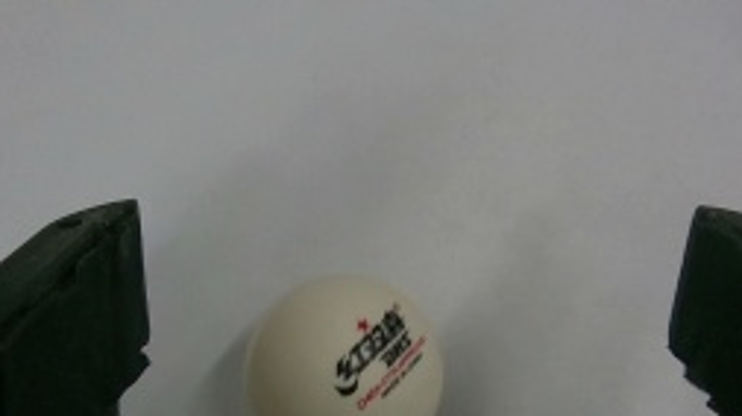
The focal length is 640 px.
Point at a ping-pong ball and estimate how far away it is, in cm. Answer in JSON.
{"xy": [344, 361], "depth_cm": 11.1}
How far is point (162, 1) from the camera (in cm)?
20.1
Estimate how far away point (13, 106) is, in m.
0.183
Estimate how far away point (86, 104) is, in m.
0.183
